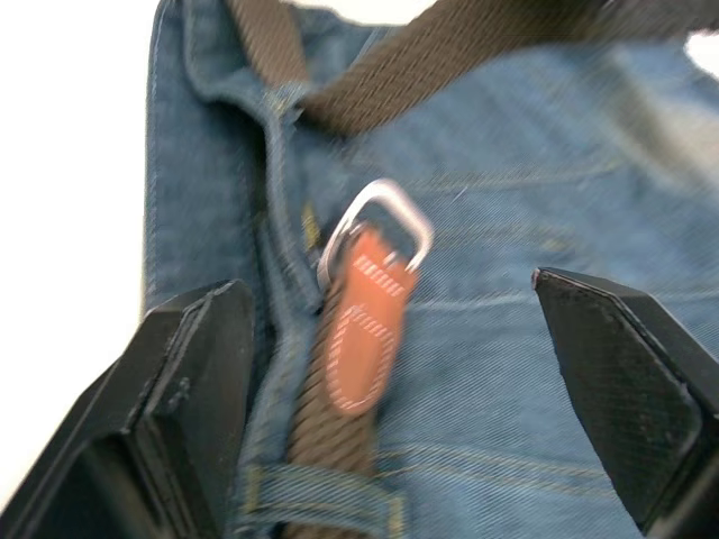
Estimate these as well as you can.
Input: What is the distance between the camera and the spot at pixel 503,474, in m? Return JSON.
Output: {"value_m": 0.149}
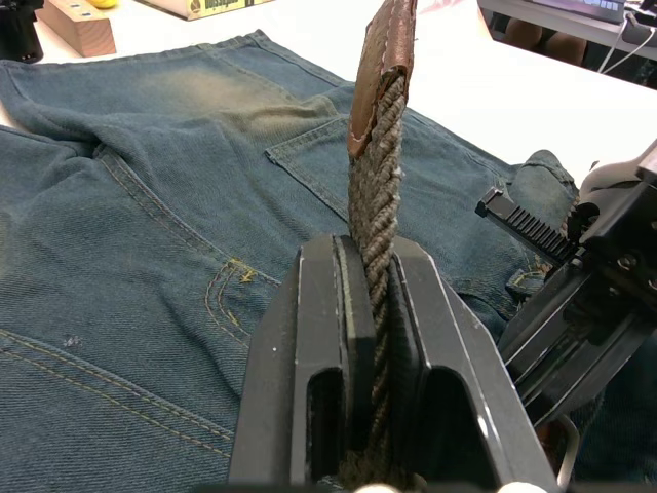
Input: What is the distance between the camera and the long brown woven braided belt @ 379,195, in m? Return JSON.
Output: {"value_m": 0.073}
